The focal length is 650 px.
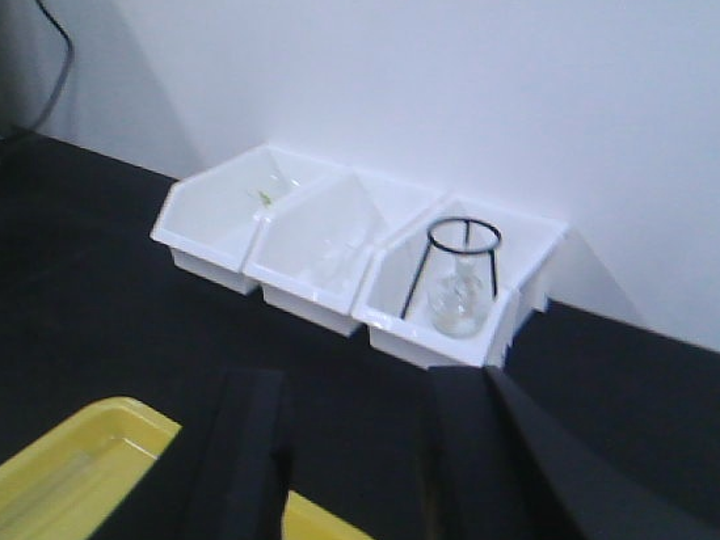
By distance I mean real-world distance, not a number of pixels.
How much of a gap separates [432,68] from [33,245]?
2.044 feet

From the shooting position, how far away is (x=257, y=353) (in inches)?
29.20

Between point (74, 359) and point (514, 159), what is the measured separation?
559 mm

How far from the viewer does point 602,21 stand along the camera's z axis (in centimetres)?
65.6

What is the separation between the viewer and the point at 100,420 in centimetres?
62.2

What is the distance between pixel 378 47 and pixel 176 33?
36.9 cm

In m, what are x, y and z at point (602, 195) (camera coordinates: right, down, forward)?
(0.275, -0.085, 0.739)

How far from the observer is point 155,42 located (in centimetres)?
102.5

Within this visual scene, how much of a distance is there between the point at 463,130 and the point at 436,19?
0.136 m

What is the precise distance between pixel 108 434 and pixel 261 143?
1.706ft

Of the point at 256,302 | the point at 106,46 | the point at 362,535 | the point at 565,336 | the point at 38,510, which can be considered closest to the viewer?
the point at 362,535

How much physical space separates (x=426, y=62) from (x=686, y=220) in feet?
1.131

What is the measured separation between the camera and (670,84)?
2.129 feet

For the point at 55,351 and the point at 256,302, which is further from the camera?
the point at 256,302

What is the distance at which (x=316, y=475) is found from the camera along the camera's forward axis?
0.598m

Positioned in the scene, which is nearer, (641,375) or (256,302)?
(641,375)

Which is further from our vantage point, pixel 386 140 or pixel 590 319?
pixel 386 140

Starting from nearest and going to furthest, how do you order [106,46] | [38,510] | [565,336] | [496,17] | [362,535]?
[362,535] < [38,510] < [496,17] < [565,336] < [106,46]

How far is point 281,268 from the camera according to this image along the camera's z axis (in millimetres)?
818

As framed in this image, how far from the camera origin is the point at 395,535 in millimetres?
546

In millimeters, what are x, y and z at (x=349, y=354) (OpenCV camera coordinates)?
(-12, 96, 740)

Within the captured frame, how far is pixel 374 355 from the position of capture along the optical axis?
738 mm

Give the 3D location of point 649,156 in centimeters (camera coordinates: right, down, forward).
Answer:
(30.8, -12.1, 69.2)
